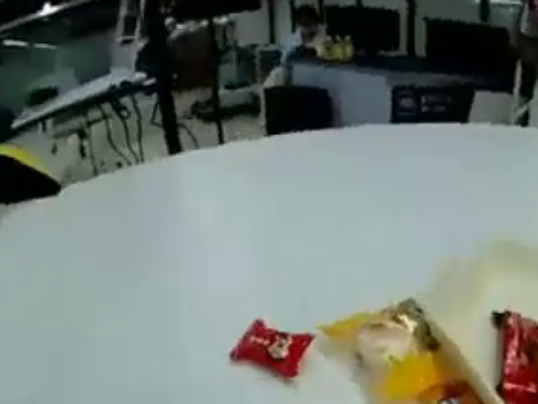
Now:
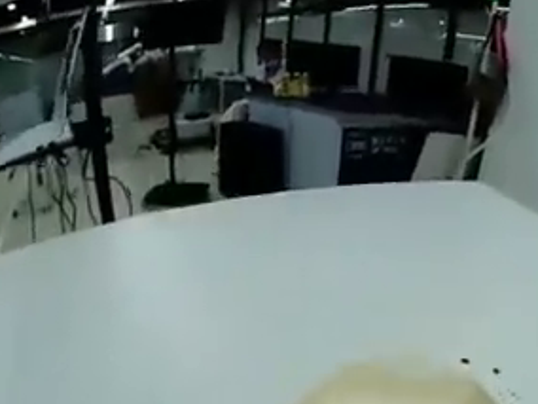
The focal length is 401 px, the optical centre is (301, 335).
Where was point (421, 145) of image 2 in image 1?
[469, 102]
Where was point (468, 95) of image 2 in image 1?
[512, 54]
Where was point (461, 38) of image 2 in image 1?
[493, 3]
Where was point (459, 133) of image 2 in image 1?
[505, 92]
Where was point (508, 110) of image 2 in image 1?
out of view
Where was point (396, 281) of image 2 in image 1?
[497, 194]
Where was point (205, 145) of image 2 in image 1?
[249, 112]
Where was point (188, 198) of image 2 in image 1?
hidden
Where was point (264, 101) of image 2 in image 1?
[309, 64]
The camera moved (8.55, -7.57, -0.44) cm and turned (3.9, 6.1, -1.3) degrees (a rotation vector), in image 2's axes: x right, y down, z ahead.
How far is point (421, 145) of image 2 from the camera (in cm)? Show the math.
Match in image 1: (469, 102)
Lens distortion: too large to triangulate
Depth ≈ 214.3 cm
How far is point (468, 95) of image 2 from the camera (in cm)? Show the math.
Match in image 1: (512, 54)
Lens distortion: too large to triangulate
Depth ≈ 203.5 cm
